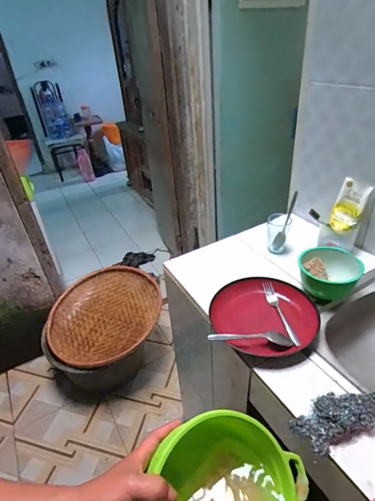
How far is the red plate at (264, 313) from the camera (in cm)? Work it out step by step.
Endpoints: (208, 317), (320, 317)
Actual size ≈ 24.3 cm
Size in pixels = 320 − 208 = 112 px
Focal length ≈ 310 px
Depth = focal length × actual size ÷ size in pixels = 310 × 24.3 ÷ 112 = 67.3 cm
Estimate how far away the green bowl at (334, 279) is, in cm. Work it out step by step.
Endpoints: (299, 271), (364, 271)
Actual size ≈ 15.3 cm
Size in pixels = 364 − 299 = 65 px
Depth = focal length × actual size ÷ size in pixels = 310 × 15.3 ÷ 65 = 73.0 cm
